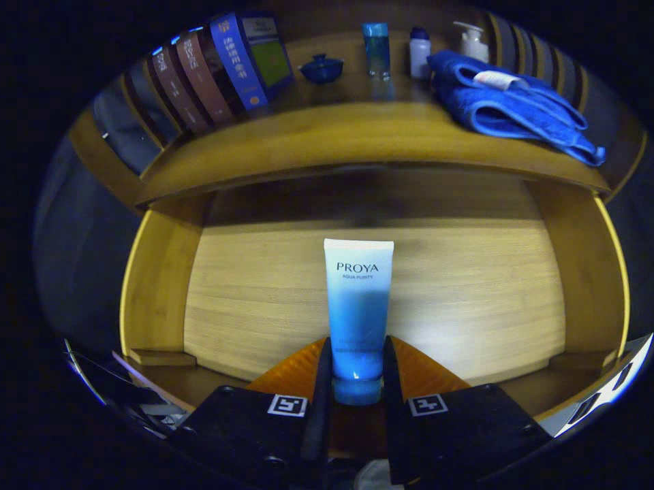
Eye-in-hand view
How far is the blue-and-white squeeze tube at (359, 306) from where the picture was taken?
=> around 11.2 cm
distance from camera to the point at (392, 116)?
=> around 15.3 cm
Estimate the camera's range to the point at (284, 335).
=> around 19.9 cm
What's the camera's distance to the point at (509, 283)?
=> around 17.4 cm
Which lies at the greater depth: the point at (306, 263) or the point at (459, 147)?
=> the point at (306, 263)
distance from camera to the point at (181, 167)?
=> around 18.7 cm
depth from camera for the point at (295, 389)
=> around 7.7 cm
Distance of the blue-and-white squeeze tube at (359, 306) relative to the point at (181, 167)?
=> around 23.1 cm
